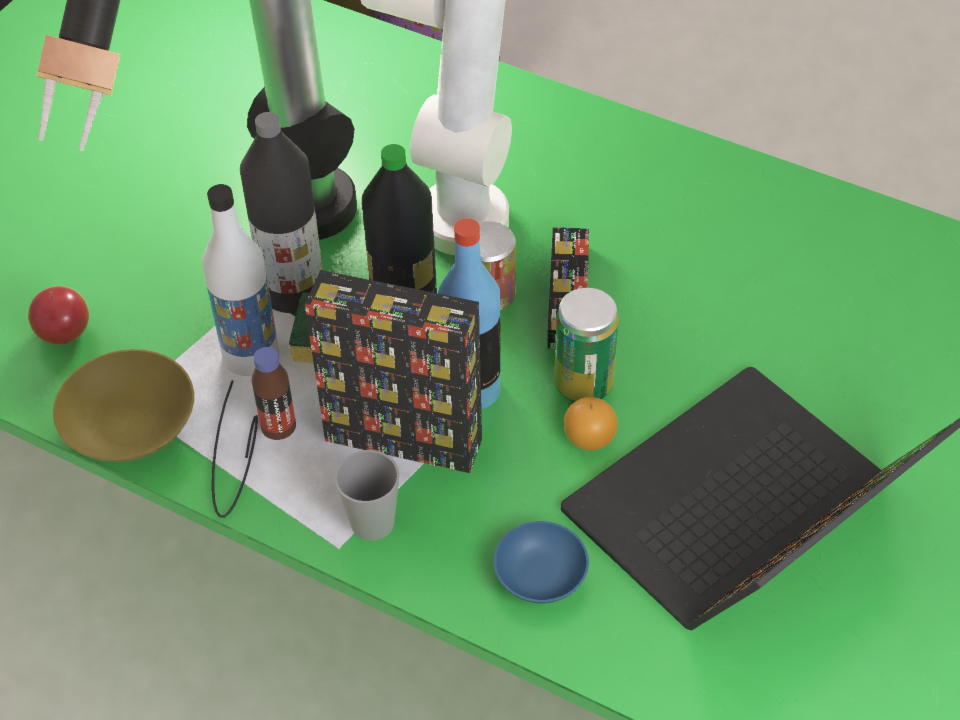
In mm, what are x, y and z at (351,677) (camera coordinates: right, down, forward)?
(-217, 537, 2760)

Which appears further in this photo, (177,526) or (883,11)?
(883,11)

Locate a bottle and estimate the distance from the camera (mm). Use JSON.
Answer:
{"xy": [399, 225], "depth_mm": 2009}

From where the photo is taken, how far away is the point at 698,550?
1.958 metres

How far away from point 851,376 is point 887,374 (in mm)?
48

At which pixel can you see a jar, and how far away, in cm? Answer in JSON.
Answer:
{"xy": [585, 344], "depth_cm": 202.1}

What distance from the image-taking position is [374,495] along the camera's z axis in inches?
78.90

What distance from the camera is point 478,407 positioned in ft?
6.594

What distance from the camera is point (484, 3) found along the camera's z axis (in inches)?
80.55

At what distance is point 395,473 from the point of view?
76.41 inches

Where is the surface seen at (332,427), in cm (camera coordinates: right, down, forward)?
(-18.6, 8.5, 205.4)

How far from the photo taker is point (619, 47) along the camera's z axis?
149.13 inches

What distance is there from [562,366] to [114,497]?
4.045 feet

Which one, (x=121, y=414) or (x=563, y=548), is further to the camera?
(x=121, y=414)

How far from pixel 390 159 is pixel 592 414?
401 mm

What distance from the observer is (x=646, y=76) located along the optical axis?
3722 mm

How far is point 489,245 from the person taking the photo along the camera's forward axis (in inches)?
84.61

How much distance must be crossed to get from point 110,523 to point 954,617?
5.310 feet

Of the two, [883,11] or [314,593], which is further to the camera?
[883,11]
